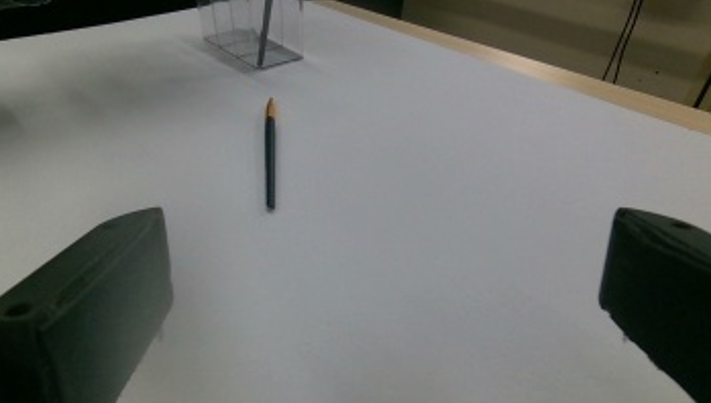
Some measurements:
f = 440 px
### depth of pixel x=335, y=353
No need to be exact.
Approximately 19 centimeters

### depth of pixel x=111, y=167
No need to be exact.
Approximately 30 centimeters

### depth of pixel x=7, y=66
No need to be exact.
Approximately 43 centimeters

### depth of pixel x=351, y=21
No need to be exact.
Approximately 57 centimeters

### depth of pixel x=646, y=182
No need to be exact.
Approximately 30 centimeters

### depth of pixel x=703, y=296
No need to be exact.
Approximately 7 centimeters

